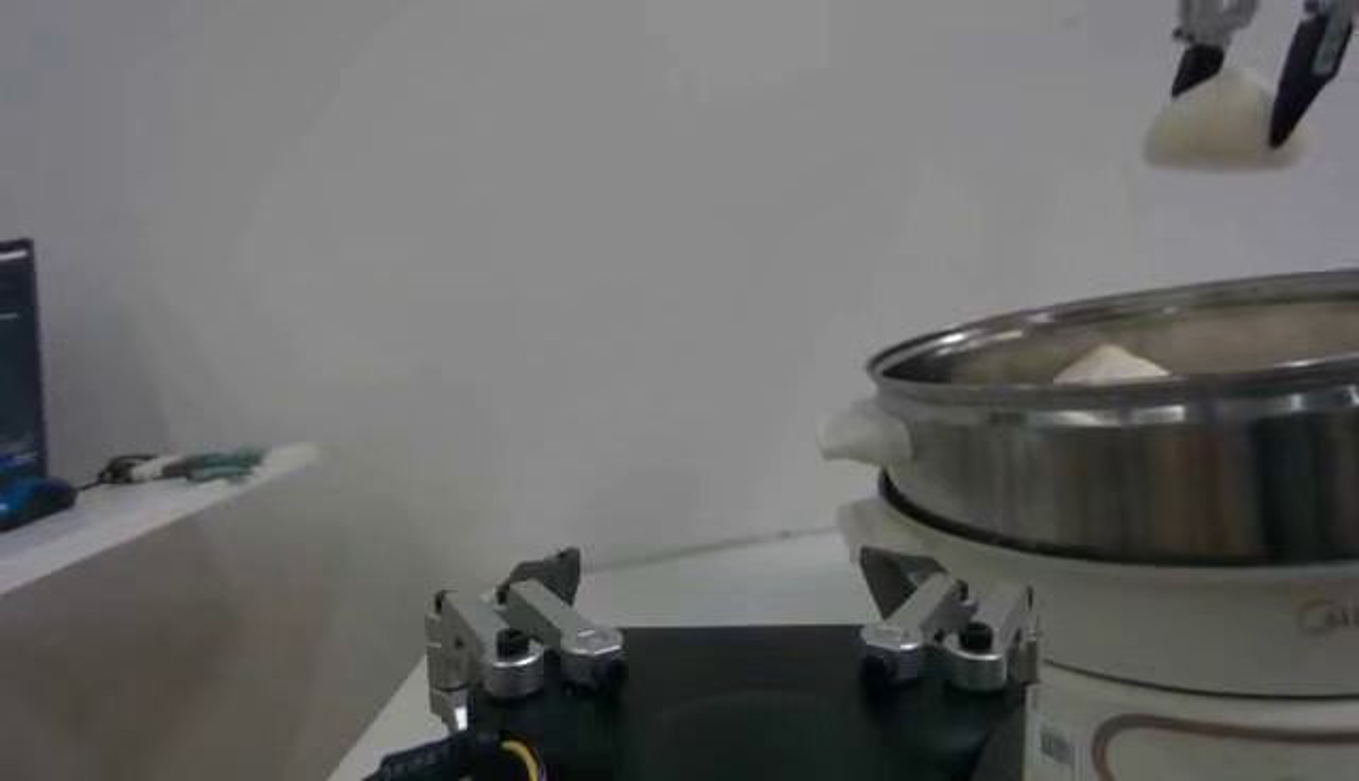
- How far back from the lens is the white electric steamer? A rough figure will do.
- Roughly 26cm
